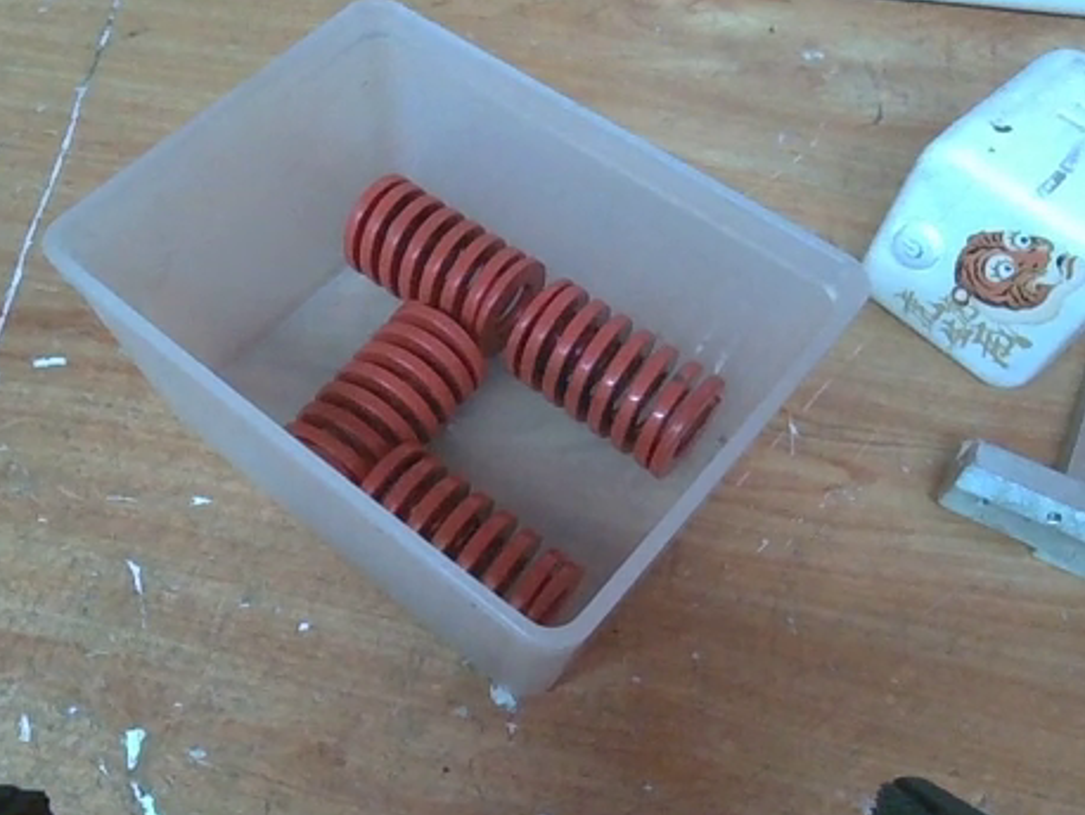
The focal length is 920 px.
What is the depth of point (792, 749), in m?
0.22
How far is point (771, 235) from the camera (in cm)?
19.6
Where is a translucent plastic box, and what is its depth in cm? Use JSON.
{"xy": [204, 254], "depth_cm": 23.3}
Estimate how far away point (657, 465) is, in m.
0.23
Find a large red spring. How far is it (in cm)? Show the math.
Pixel: (484, 538)
Endpoints: (383, 462), (568, 602)
Size in the image = √((568 − 383)² + (602 − 462)²) = 232 px
Actual size ≈ 5.4 cm
Distance = focal length × actual size / size in the image = 920 × 5.4 / 232 = 21.4 cm
